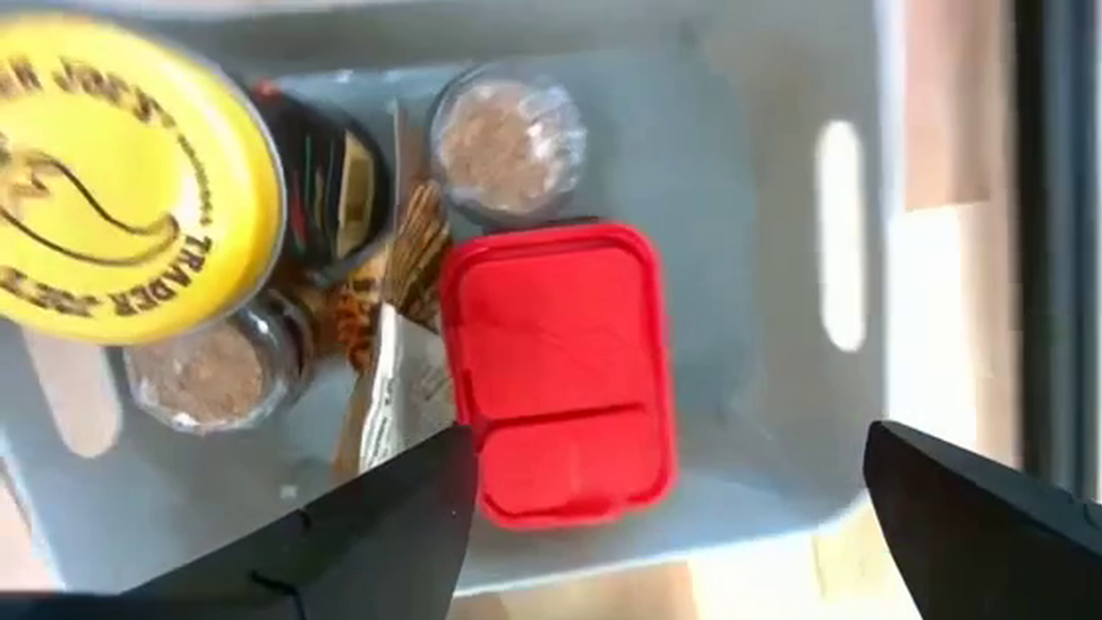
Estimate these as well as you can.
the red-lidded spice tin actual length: 6.6 cm
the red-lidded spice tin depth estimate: 13.7 cm
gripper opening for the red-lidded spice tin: 4.6 cm
